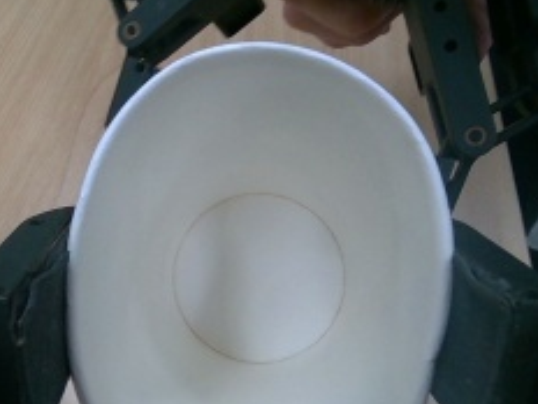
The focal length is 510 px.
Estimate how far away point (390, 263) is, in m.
0.100
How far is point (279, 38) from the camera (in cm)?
31.7
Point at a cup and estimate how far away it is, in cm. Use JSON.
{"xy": [260, 277], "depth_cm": 12.6}
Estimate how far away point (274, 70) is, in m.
0.092
